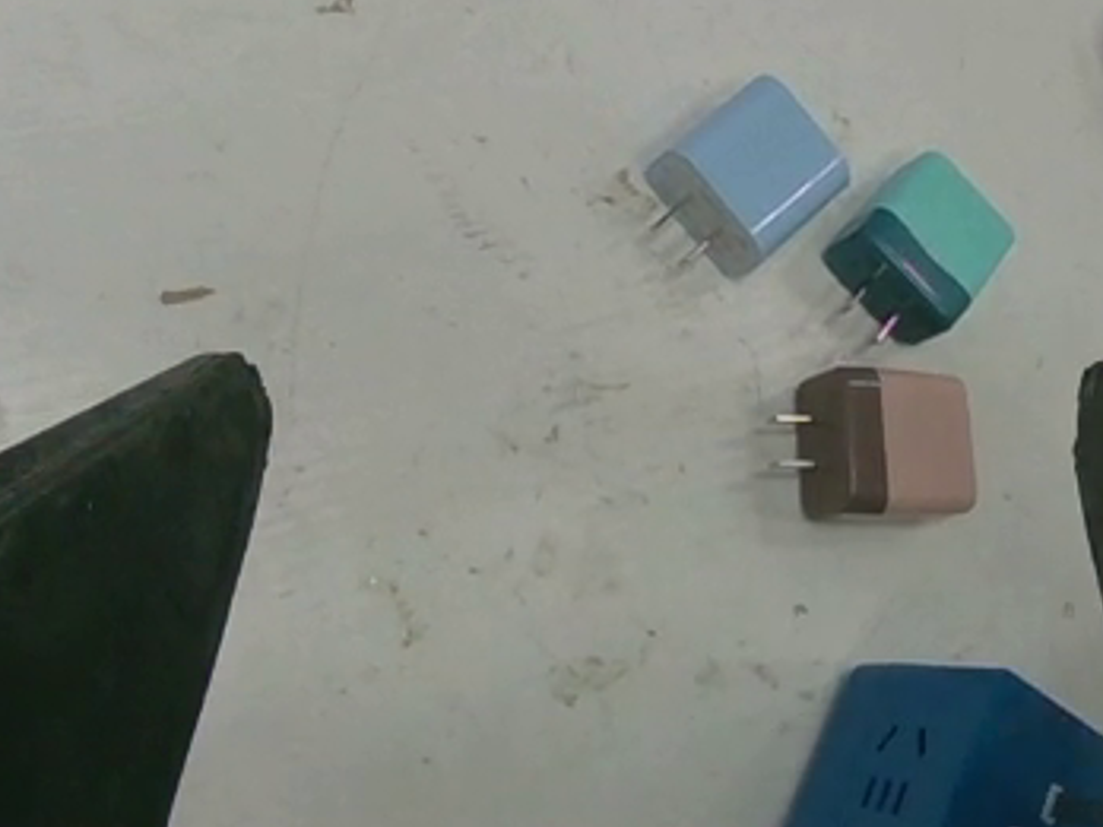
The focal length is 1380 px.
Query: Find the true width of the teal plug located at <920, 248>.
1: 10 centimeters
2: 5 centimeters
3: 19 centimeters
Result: 2
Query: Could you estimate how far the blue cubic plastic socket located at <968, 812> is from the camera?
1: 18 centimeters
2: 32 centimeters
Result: 2
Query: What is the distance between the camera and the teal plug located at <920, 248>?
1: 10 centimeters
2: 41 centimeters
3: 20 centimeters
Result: 2
